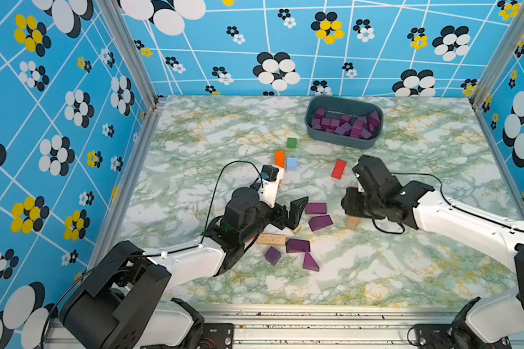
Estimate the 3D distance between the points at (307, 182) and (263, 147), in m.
0.19
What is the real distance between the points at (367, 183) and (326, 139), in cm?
42.1
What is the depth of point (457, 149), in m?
1.09
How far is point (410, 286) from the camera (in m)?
0.83
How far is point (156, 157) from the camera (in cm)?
107.3
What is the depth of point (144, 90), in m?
1.22
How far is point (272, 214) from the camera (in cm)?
77.2
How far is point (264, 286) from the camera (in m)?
0.83
